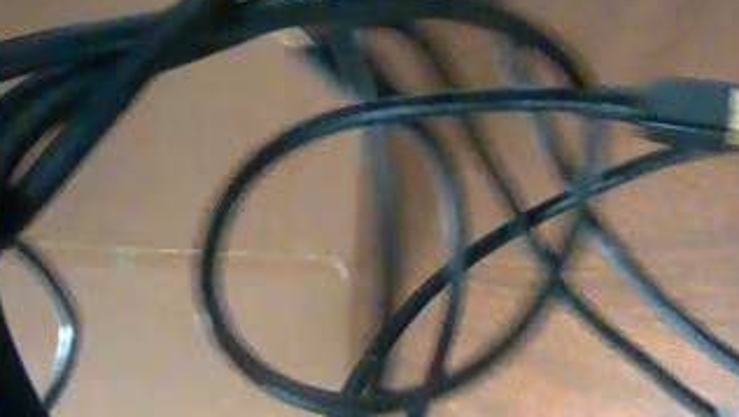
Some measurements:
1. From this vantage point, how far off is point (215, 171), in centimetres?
93.9 centimetres
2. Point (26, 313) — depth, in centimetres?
88.2 centimetres
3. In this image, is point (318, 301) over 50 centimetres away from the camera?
yes
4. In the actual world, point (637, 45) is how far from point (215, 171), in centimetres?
62.2 centimetres
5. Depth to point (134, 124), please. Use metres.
0.917 metres
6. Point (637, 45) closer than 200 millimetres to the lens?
no
